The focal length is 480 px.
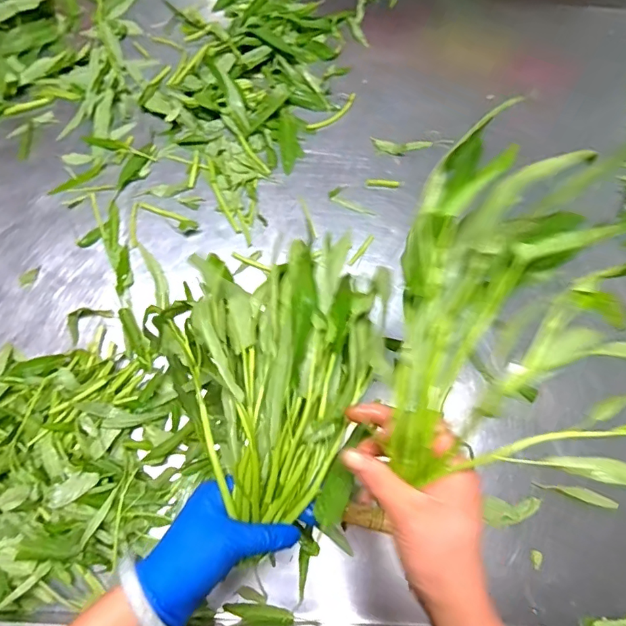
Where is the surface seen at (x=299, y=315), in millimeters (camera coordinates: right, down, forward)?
(-11, 2, 382)

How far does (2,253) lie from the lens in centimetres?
66.2

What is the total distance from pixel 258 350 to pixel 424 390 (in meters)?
0.142

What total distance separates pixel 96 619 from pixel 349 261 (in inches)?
19.49

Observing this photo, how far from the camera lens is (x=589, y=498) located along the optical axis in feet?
1.893

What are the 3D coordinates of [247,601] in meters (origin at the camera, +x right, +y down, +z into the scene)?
(-0.075, 0.331, 0.546)

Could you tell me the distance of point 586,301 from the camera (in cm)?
29.9

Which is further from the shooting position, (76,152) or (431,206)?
(76,152)

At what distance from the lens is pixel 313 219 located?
2.303 feet

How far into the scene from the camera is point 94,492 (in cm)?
53.2

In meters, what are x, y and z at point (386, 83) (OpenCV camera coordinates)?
(0.119, -0.368, 0.763)

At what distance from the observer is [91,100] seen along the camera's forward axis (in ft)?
2.393

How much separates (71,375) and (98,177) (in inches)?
11.88

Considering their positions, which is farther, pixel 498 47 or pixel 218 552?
pixel 498 47

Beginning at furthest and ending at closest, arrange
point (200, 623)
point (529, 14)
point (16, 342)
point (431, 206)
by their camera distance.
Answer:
point (529, 14) > point (16, 342) > point (200, 623) > point (431, 206)

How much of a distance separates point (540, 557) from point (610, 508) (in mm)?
103

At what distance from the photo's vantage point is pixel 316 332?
0.375 metres

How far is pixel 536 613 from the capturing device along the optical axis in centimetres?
56.0

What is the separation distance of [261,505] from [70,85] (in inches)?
27.87

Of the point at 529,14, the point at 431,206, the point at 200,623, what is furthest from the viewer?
the point at 529,14

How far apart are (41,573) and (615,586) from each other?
26.04 inches

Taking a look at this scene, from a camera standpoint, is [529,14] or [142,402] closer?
[142,402]

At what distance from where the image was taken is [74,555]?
0.518 metres
